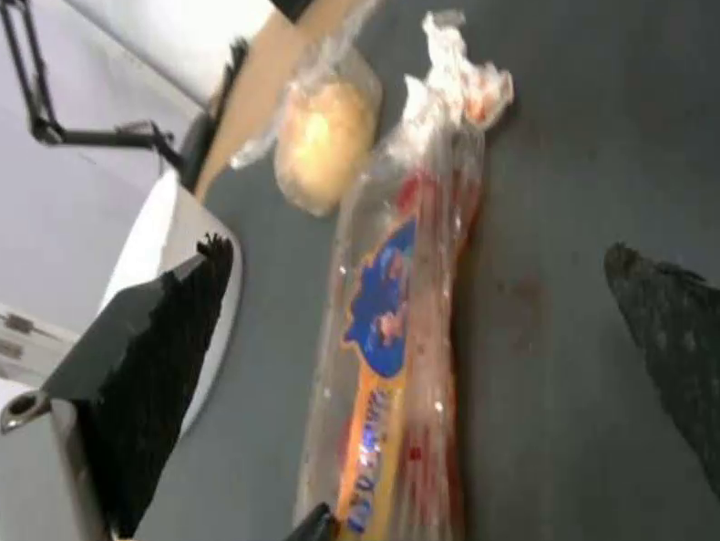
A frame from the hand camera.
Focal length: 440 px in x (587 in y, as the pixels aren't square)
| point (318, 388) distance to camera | 0.265m |
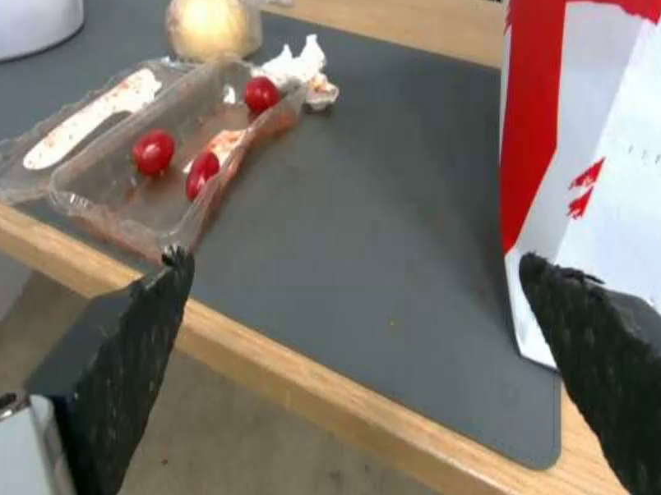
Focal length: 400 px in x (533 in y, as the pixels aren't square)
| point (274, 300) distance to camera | 0.246m |
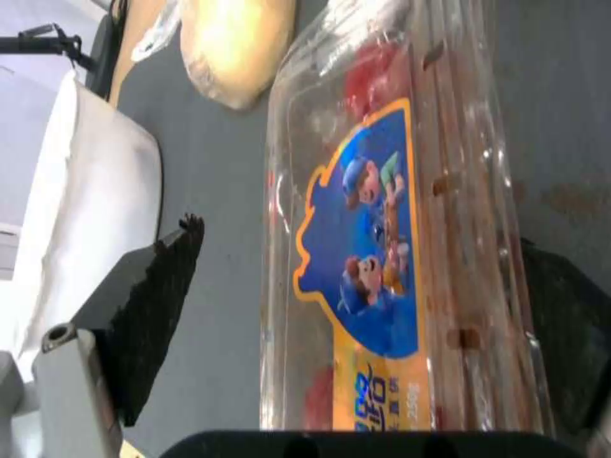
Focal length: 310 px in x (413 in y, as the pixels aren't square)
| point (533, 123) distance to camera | 0.114m |
